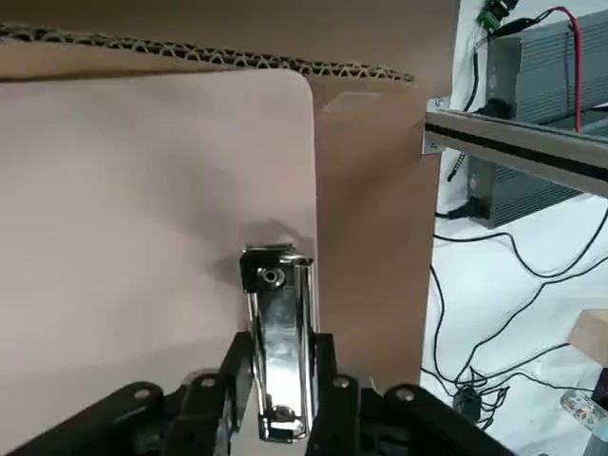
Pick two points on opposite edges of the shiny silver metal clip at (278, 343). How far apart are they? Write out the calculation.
Physical size ~ 2.3 cm
Opposite edges: (253, 345), (313, 341)
Apparent size = sqrt((313 - 253)**2 + (345 - 341)**2) = 60 px
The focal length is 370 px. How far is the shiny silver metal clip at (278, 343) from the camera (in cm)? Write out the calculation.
Depth = focal length * physical size / apparent size = 370 * 2.3 / 60 = 14.2 cm
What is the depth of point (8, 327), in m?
0.147
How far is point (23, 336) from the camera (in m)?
0.149
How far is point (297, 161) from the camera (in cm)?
13.5
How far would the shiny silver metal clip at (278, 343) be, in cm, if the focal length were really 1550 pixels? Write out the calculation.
Depth = focal length * physical size / apparent size = 1550 * 2.3 / 60 = 59.4 cm
